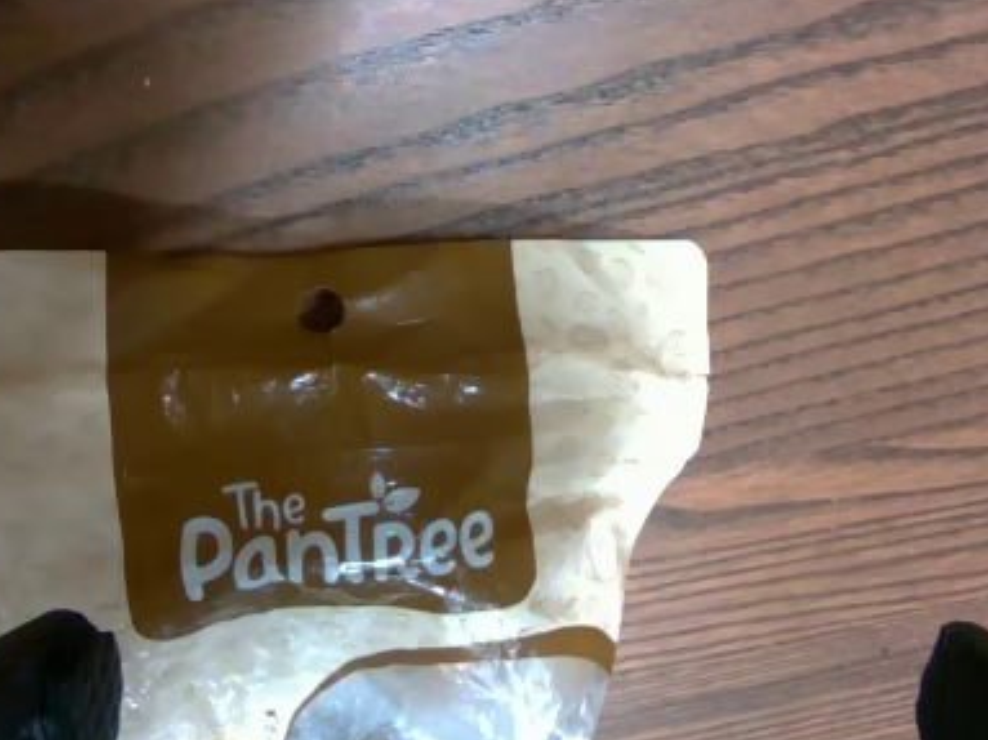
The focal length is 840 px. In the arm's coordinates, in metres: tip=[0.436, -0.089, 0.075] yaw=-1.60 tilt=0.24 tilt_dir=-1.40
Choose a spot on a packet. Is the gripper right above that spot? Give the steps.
Packet: at (313, 462)
Where the gripper would land: (427, 440)
Gap right in the image ≈ -0.019 m
Gap up in the image ≈ -0.002 m
Image right, in the arm's axes = (cos(yaw), sin(yaw)) = (cos(-1.60), sin(-1.60)) = (-0.029, -1.000)
Image up, in the arm's axes = (-sin(yaw), cos(yaw)) = (1.000, -0.029)
Move = gap right × image right + gap up × image up = -0.019 × (-0.029, -1.000) + (-0.002) × (1.000, -0.029) = (-0.001, 0.019) m
Goal = tip + move = (0.436, -0.089) + (-0.001, 0.019) = (0.435, -0.070) m
Length of the move = √((-0.001)² + 0.019²) = 0.019 m
Lined up (within 0.02 m)? 0.019 < 0.02, so yes
